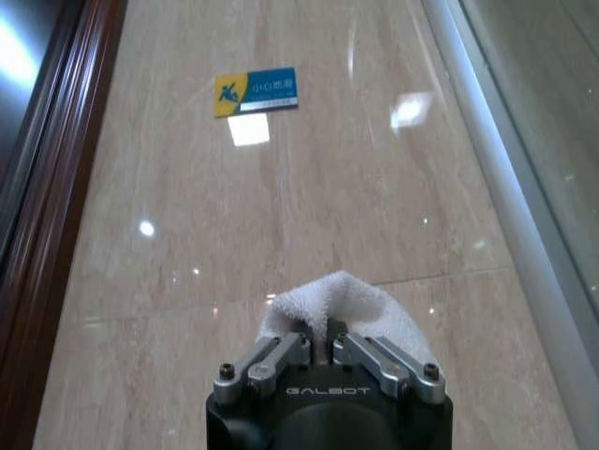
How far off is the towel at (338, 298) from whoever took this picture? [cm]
About 19.5 cm

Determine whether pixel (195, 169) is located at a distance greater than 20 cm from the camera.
Yes

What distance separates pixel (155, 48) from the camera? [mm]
About 480 mm

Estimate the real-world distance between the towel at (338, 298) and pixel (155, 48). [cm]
About 45.8 cm

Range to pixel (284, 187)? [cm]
About 37.6 cm

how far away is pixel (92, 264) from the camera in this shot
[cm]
About 34.5 cm

